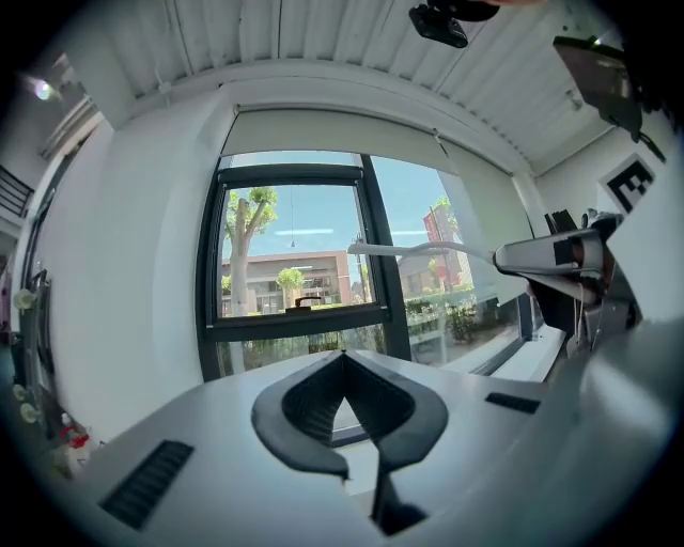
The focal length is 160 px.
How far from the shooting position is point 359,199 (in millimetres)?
898

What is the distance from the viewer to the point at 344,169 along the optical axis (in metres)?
0.873

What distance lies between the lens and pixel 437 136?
1.155 meters

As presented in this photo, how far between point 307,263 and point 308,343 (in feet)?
1.335

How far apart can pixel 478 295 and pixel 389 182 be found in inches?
41.46

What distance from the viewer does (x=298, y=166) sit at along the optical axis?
81.3 centimetres

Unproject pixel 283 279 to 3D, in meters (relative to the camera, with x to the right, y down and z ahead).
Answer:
(-0.290, 0.028, 0.793)

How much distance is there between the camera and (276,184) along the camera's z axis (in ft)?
2.668

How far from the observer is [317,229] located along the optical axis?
88.4 cm

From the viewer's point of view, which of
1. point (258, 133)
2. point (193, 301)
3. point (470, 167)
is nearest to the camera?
point (193, 301)

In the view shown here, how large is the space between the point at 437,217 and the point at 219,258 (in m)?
1.348

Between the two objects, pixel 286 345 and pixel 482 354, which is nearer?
pixel 286 345

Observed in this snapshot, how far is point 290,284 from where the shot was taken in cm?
79.5

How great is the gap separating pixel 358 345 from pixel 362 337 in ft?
0.163

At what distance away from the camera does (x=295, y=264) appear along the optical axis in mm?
821

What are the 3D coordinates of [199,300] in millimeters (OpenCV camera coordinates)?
(-626, 119, 575)

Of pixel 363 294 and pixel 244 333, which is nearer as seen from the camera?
pixel 244 333
